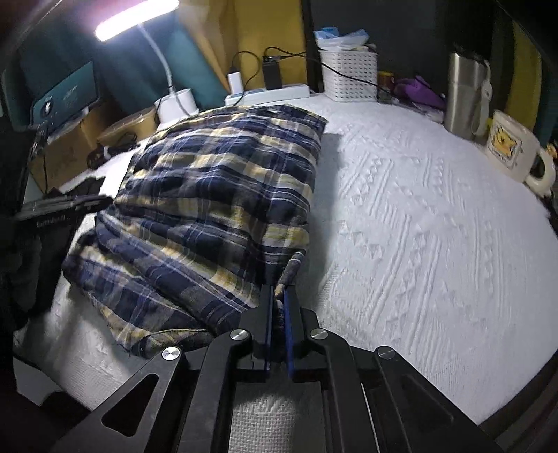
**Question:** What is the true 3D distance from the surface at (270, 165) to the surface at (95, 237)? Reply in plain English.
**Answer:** roughly 18.0 centimetres

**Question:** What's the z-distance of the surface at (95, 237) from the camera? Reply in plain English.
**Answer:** Around 15.2 centimetres.

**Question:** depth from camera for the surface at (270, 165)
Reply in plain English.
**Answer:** 16.6 centimetres or so.

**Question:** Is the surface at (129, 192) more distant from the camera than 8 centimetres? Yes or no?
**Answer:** yes

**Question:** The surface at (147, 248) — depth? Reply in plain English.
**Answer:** Around 13.4 centimetres.

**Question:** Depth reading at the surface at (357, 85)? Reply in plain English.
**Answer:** Maybe 32.0 centimetres.

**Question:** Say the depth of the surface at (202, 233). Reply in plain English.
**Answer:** Looks like 13.4 centimetres.

